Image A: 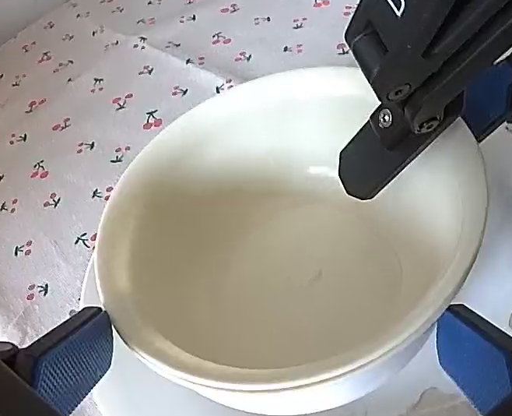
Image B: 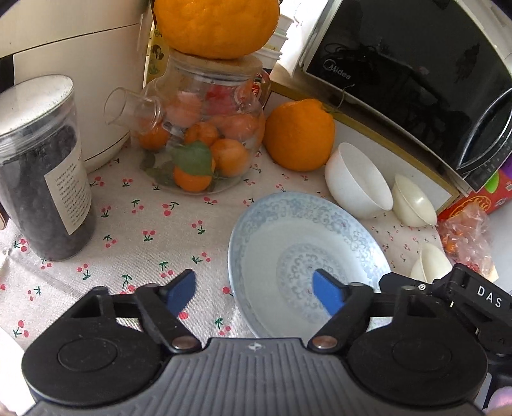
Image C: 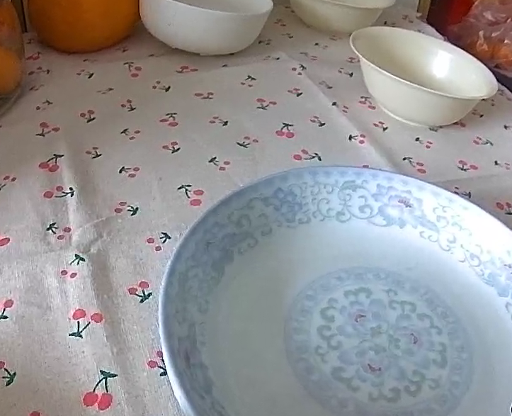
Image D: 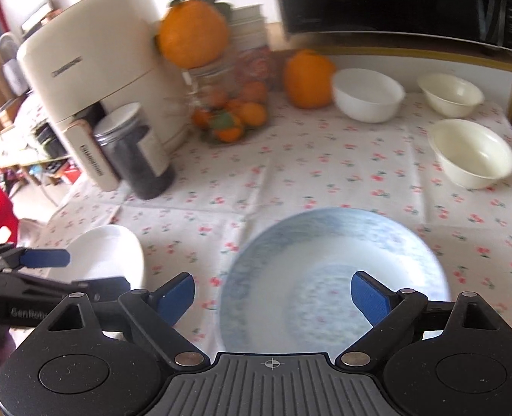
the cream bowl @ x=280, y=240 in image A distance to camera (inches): 7.5
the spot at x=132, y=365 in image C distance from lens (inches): 8.0
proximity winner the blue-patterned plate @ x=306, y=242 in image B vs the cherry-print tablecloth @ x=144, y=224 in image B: cherry-print tablecloth
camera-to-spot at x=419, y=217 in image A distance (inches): 6.7
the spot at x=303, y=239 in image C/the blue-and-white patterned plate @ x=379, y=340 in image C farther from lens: spot at x=303, y=239 in image C
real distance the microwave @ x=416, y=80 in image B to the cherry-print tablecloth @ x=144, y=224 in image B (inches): 14.8
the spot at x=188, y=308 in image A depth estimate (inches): 6.8
